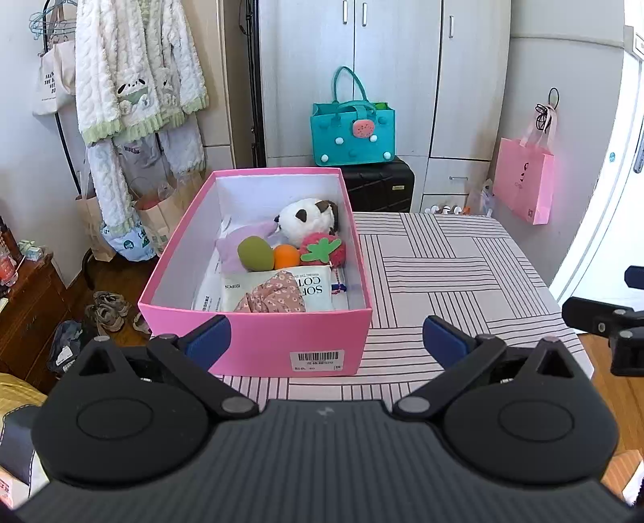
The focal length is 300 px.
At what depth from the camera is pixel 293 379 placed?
0.956 feet

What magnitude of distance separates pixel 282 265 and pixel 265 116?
2.942 ft

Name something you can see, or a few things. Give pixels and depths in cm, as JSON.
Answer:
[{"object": "fluffy robe", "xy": [136, 81], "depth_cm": 67.7}, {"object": "panda plush", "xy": [308, 221], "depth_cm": 42.0}, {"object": "floral cloth", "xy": [273, 297], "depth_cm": 30.0}, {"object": "teal felt bag", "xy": [353, 134], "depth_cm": 96.7}, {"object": "pink box", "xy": [257, 346], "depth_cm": 25.1}, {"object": "striped table", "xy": [451, 273], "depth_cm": 42.6}]

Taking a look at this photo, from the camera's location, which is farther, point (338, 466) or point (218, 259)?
point (218, 259)

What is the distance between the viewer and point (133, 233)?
1.084 m

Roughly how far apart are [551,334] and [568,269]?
2.354ft

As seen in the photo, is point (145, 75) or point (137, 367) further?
point (145, 75)

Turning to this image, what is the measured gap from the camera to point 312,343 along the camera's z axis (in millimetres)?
250

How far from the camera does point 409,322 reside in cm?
35.5

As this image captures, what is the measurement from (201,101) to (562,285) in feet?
4.969

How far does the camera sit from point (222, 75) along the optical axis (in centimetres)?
103.7

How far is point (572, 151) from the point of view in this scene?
2.266 ft

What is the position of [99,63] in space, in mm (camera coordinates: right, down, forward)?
(-616, -509, 527)

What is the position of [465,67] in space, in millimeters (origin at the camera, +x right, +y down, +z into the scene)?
(581, -745, 971)

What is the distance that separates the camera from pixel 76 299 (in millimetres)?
1094

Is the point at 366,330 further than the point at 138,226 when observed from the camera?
No

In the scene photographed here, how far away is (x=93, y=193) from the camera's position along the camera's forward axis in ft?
3.471

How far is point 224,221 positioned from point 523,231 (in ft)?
3.611
